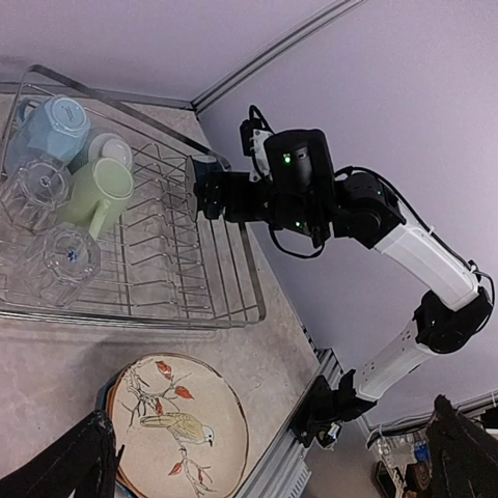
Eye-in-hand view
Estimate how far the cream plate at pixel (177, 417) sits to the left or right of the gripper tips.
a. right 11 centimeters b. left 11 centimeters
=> b. left 11 centimeters
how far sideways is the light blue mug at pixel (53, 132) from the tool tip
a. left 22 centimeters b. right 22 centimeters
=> a. left 22 centimeters
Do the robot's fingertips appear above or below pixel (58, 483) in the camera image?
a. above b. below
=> a. above
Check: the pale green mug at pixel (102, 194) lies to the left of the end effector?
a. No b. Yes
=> b. Yes
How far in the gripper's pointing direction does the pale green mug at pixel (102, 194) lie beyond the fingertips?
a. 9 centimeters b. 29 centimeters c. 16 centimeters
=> b. 29 centimeters
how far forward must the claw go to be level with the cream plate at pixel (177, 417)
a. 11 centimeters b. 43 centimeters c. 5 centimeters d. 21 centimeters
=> d. 21 centimeters
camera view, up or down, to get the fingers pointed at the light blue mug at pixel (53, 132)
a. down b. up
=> b. up
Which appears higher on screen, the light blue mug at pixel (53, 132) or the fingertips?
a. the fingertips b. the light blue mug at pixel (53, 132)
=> b. the light blue mug at pixel (53, 132)
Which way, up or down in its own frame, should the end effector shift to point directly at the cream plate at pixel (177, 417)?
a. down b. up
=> a. down
